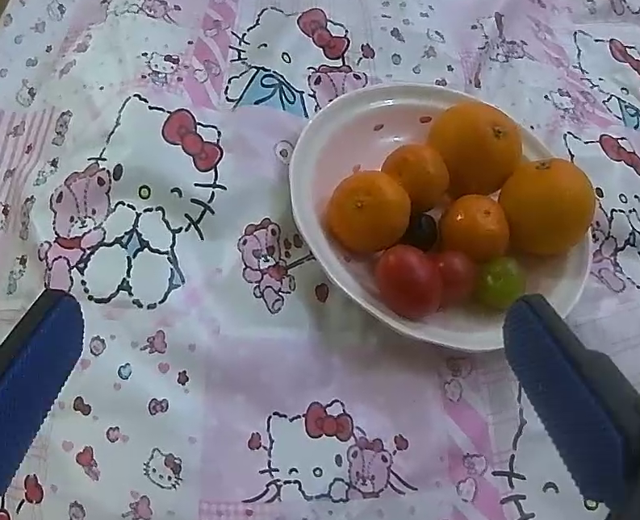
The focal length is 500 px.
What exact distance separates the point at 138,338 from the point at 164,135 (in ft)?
0.402

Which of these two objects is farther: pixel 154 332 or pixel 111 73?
pixel 111 73

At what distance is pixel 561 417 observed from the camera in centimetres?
8.5

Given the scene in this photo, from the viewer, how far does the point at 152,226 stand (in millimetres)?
262

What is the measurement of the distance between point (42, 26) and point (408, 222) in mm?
318

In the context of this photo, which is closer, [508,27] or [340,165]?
[340,165]

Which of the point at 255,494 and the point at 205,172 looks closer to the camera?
the point at 255,494

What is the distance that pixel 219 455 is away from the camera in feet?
0.705

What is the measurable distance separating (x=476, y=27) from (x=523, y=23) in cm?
8.4

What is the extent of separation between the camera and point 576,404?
80mm

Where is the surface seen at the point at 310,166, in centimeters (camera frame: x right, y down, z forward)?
(-0.6, -5.5, 28.9)

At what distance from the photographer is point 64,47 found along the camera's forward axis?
0.326 metres

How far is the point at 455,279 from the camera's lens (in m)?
0.261

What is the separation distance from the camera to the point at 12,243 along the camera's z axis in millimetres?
257

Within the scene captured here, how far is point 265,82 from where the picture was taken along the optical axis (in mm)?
321

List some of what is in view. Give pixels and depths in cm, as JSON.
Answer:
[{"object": "Hello Kitty bedspread", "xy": [144, 24], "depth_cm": 32.5}, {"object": "white plate", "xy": [346, 129], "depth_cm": 31.7}]

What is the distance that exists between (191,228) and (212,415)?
104 mm

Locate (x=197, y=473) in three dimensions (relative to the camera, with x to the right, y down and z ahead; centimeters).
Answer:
(-5.3, 10.0, 20.7)
